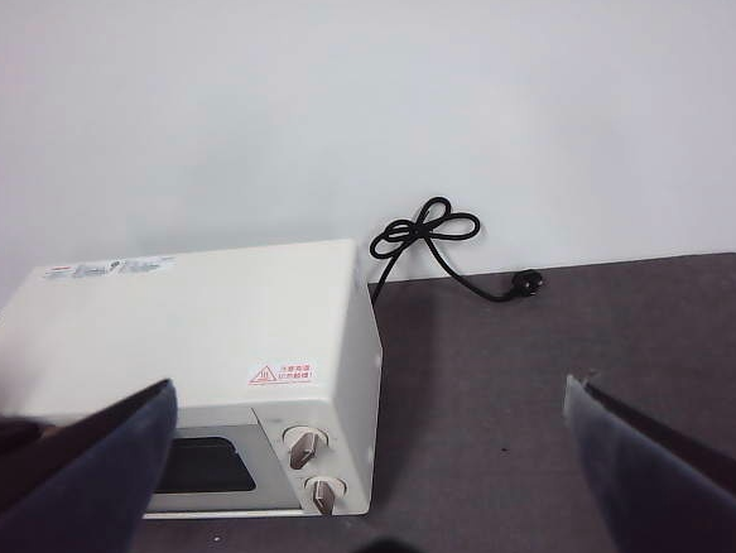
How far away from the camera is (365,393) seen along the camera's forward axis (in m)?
0.565

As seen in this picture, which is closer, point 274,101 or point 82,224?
point 274,101

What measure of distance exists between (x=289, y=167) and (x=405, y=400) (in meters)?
0.328

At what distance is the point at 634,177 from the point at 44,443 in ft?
2.427

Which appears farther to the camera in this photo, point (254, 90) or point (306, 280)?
point (254, 90)

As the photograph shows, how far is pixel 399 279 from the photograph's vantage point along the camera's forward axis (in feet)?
2.740

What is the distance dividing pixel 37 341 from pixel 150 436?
1.656ft

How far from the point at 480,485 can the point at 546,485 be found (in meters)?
0.064

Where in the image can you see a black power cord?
(448,234)

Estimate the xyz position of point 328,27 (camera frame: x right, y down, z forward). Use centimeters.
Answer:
(-4.2, -26.9, 62.2)

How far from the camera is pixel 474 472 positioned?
22.88 inches

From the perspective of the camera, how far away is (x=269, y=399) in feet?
1.423

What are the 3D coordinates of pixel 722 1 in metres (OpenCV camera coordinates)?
(0.362, -0.280, 0.577)

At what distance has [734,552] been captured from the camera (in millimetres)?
81

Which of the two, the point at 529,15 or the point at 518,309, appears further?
the point at 518,309

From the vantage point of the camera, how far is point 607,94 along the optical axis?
0.645 metres

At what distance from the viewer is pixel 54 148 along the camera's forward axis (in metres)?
0.737

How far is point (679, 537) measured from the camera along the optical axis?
3.64 inches
